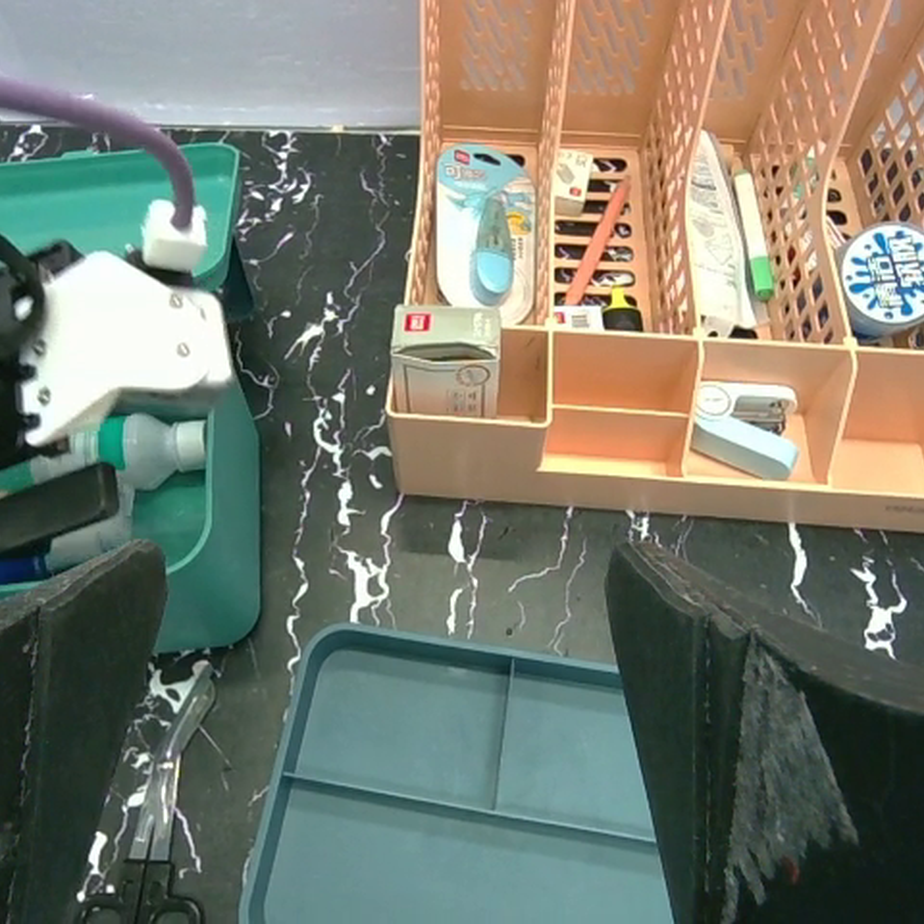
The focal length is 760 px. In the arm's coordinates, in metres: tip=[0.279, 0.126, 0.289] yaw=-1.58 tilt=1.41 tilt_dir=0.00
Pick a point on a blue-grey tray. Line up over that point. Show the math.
Blue-grey tray: pixel (462, 770)
Where the gripper would land: (434, 771)
Gap right in the image: about 0.014 m
Gap up in the image: about 0.000 m
Image right, in the arm's axes = (cos(yaw), sin(yaw)) = (cos(-1.58), sin(-1.58)) = (-0.009, -1.000)
Image up, in the arm's axes = (-sin(yaw), cos(yaw)) = (1.000, -0.009)
Move = gap right * image right + gap up * image up = 0.014 * (-0.009, -1.000) + 0.000 * (1.000, -0.009) = (0.000, -0.014) m
Target = tip + move = (0.279, 0.126) + (0.000, -0.014) = (0.279, 0.112) m
Length of the move = sqrt(0.000^2 + (-0.014)^2) = 0.014 m
Lined up already (within 0.02 m)? 0.014 < 0.02, so yes
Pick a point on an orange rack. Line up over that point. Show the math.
Orange rack: pixel (674, 426)
Where the gripper would land: (434, 771)
Gap right in the image: about 0.138 m
Gap up in the image: about 0.168 m
Image right, in the arm's axes = (cos(yaw), sin(yaw)) = (cos(-1.58), sin(-1.58)) = (-0.009, -1.000)
Image up, in the arm's axes = (-sin(yaw), cos(yaw)) = (1.000, -0.009)
Move = gap right * image right + gap up * image up = 0.138 * (-0.009, -1.000) + 0.168 * (1.000, -0.009) = (0.167, -0.140) m
Target = tip + move = (0.279, 0.126) + (0.167, -0.140) = (0.446, -0.014) m
Length of the move = sqrt(0.167^2 + (-0.140)^2) = 0.218 m
Lined up already (within 0.02 m)? 0.218 >= 0.02, so no
